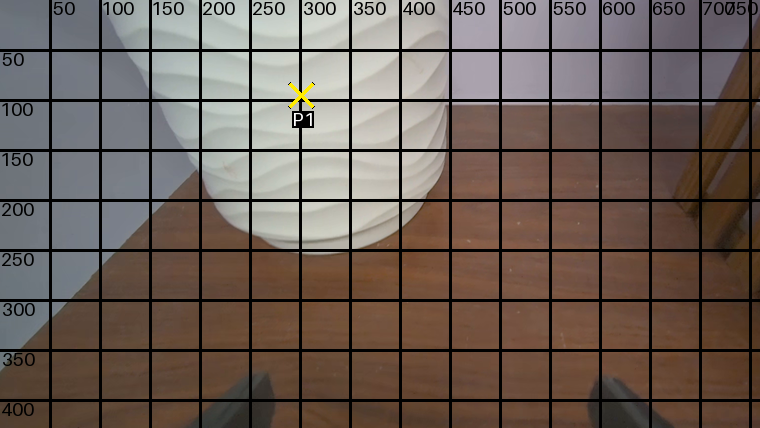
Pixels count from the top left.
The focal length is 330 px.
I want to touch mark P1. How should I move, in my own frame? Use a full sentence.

From the current fingertip position, mark P1 is reached by moving 2.6 in left, 1.9 in up and 4.6 in forward.

